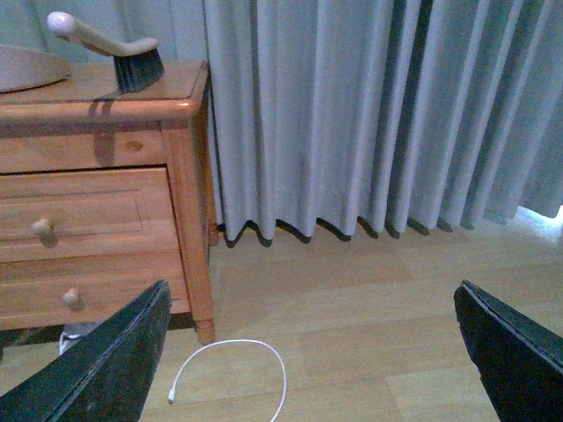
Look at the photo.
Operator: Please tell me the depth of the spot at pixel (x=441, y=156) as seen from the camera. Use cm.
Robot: ~88.9 centimetres
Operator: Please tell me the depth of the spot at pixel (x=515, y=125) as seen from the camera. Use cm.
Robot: ~90.2 centimetres
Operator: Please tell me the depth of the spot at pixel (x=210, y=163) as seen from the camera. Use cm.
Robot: ~86.2 centimetres
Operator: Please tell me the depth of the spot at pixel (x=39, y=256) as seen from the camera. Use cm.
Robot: ~53.4 centimetres
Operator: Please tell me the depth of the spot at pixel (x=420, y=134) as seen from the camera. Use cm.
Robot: ~85.5 centimetres
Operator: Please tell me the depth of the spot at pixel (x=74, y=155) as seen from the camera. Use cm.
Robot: ~47.2 centimetres
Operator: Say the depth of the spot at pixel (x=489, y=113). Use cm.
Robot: ~85.4 centimetres
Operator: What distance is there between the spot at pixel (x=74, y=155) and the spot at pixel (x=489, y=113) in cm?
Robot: ~89.6 centimetres
